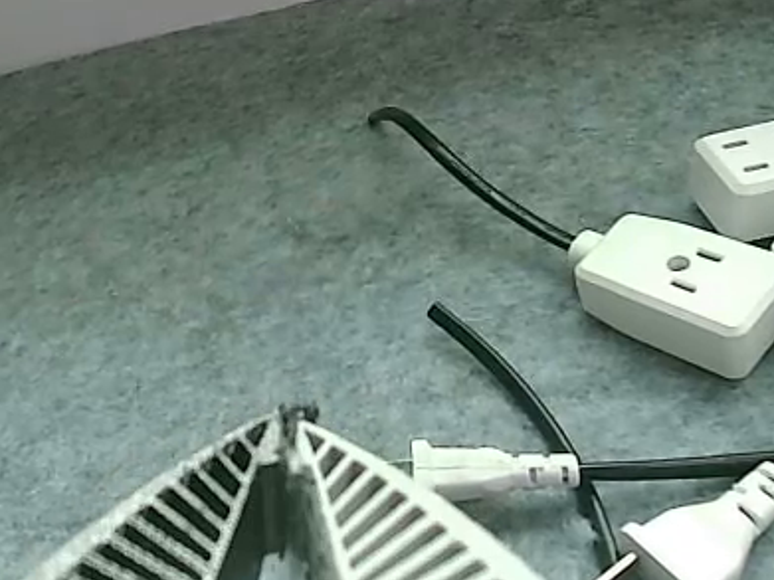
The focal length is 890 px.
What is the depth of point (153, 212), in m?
0.35
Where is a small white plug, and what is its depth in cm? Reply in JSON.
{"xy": [460, 474], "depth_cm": 20.8}
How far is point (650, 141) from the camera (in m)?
0.30
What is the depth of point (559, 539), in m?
0.21
